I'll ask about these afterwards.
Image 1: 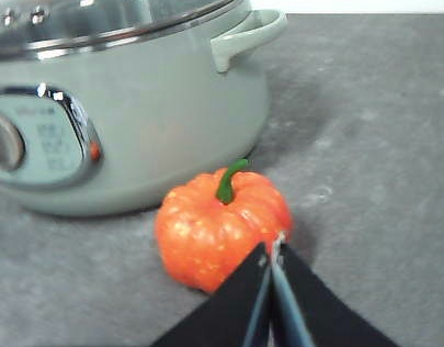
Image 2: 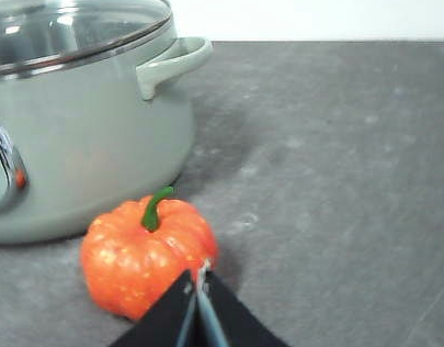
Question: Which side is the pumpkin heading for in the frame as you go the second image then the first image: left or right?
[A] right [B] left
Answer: A

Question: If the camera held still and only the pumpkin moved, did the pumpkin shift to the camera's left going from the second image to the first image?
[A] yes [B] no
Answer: B

